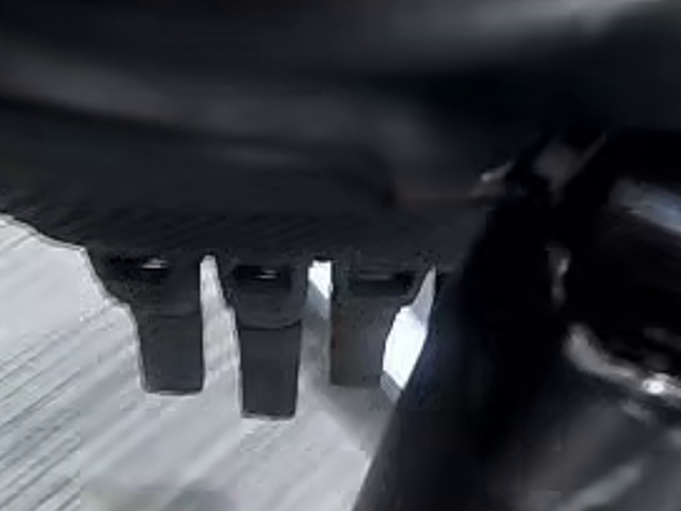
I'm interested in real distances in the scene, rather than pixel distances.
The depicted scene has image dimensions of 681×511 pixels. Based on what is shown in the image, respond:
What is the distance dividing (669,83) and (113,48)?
39 millimetres

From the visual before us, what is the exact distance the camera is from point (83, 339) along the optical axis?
0.553 metres

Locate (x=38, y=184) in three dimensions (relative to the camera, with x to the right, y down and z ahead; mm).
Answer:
(-26, -6, 68)

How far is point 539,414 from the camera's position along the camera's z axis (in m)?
0.056

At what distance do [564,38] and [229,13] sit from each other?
2.2 centimetres

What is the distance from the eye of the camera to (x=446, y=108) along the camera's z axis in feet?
0.191

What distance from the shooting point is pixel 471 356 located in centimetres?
6.2

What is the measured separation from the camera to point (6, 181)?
0.069 m

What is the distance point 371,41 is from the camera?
0.180ft

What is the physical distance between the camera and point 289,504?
57.3 cm

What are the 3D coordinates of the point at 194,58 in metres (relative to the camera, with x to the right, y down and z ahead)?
(-0.010, -0.013, 0.056)

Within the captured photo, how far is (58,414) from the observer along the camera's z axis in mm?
526

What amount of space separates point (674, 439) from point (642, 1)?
0.029 m

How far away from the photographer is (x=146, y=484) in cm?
53.5

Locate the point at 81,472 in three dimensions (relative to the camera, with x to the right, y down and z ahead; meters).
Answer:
(-0.181, 0.151, 0.519)
